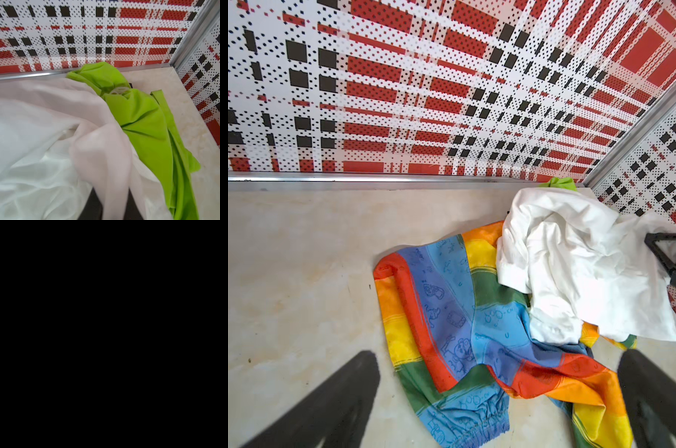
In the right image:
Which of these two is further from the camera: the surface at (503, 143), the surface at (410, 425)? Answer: The surface at (503, 143), by depth.
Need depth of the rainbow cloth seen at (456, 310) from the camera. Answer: Maybe 348 mm.
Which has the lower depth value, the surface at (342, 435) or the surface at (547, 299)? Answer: It's the surface at (342, 435).
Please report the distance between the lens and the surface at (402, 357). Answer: Depth: 328 mm.
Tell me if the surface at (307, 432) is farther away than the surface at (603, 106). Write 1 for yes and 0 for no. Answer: 0
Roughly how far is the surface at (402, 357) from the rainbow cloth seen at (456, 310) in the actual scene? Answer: Roughly 83 mm in a straight line.
